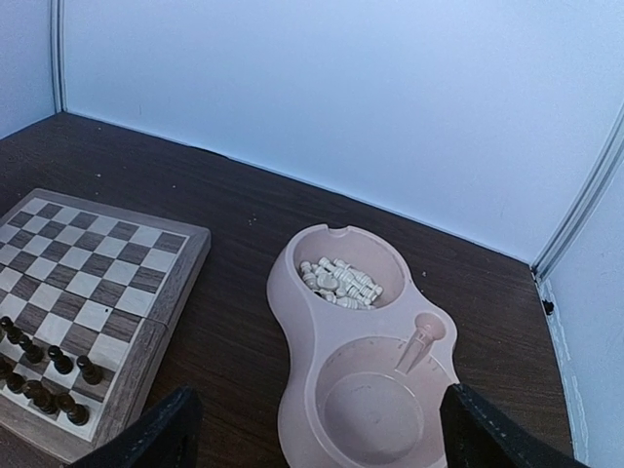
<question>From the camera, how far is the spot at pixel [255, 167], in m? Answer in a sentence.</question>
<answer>Measured from the camera, the spot at pixel [255, 167] is 0.570 metres away.</answer>
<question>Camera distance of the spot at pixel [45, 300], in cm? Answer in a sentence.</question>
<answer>The depth of the spot at pixel [45, 300] is 23.7 centimetres.</answer>
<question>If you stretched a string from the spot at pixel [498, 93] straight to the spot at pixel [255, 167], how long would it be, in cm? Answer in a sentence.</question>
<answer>The direct distance between the spot at pixel [498, 93] and the spot at pixel [255, 167] works out to 42.5 centimetres.</answer>
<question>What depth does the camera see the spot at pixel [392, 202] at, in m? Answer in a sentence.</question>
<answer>The spot at pixel [392, 202] is at a depth of 0.572 metres.</answer>
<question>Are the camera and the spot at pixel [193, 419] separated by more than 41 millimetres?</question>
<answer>Yes</answer>
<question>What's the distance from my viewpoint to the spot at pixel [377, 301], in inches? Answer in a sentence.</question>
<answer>The z-distance from the camera to the spot at pixel [377, 301] is 14.4 inches.</answer>
